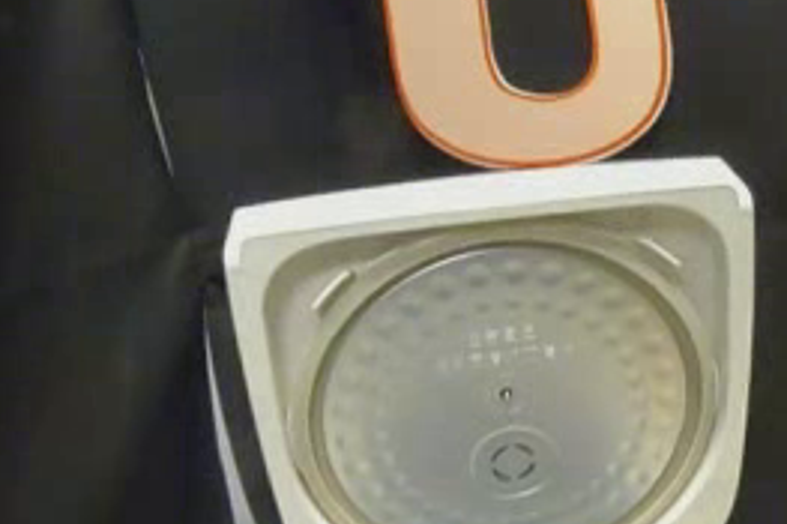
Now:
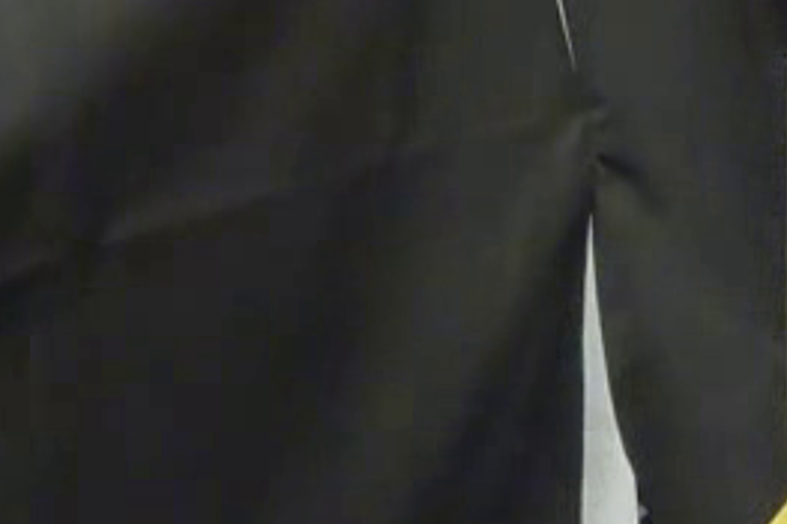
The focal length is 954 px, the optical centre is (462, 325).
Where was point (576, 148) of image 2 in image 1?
[182, 270]
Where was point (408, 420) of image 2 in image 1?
out of view
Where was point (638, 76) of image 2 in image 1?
[234, 190]
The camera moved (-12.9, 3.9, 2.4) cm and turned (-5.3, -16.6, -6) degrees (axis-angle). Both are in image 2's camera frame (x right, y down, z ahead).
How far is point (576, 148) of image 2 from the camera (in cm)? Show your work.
Match in image 1: (182, 270)
Lens distortion: too large to triangulate
Depth by eye ~ 111.8 cm
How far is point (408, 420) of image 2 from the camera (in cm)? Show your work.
Match in image 1: out of view, so can't triangulate
Depth by eye ~ 93.6 cm
